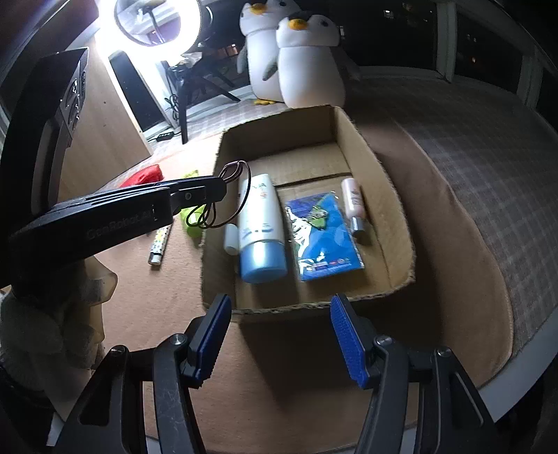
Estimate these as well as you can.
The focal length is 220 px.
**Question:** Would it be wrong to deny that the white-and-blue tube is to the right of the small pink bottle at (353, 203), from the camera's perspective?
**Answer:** no

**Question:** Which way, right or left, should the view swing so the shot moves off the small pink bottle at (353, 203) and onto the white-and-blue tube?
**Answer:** left

